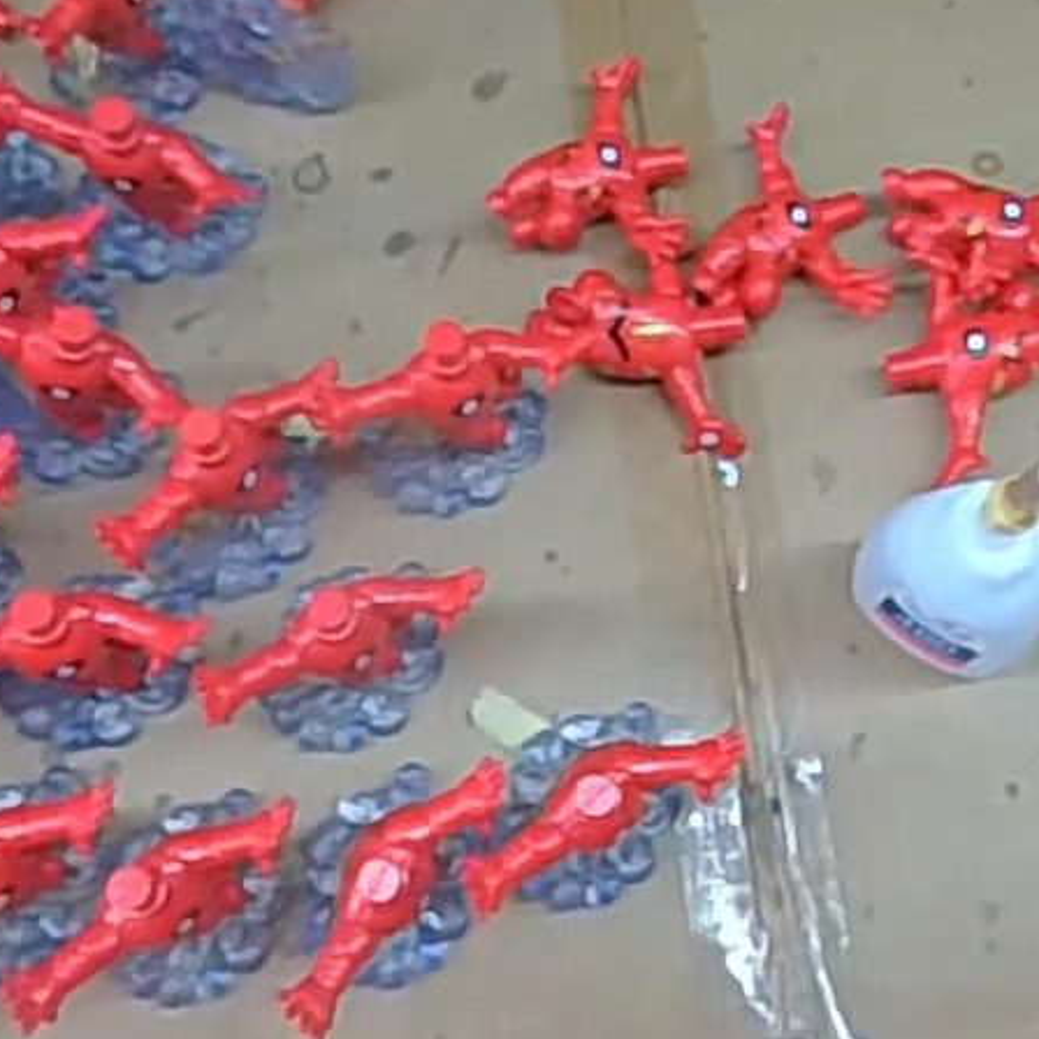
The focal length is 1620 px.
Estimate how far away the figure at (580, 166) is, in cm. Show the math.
Edge pixels: (511, 241), (684, 150)
Real size ≈ 4.1 cm
Size in pixels = √((684 - 511)² + (241 - 150)²) = 195 px
Depth = focal length × real size / size in pixels = 1620 × 4.1 / 195 = 34.1 cm
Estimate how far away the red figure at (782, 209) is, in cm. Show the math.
Edge pixels: (773, 106), (772, 310)
Real size ≈ 4.2 cm
Size in pixels = √((773 - 772)² + (310 - 106)²) = 204 px
Depth = focal length × real size / size in pixels = 1620 × 4.2 / 204 = 33.4 cm
